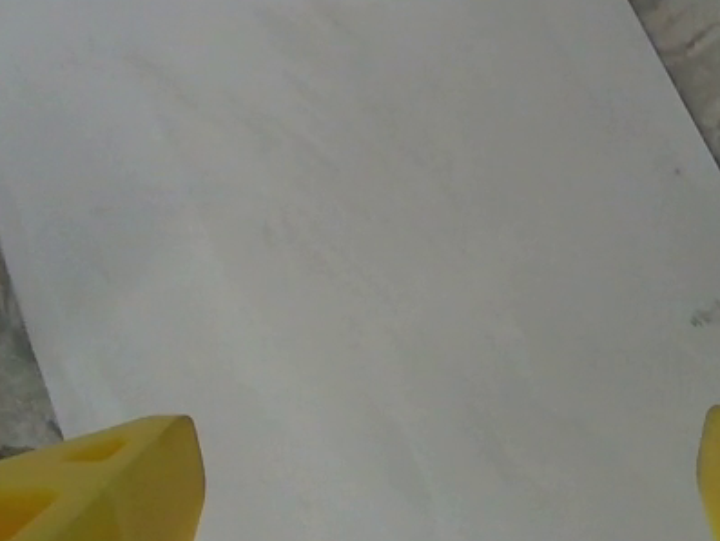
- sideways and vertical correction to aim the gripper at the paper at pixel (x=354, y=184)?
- 20mm left; 3mm up
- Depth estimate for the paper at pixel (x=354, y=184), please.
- 158mm
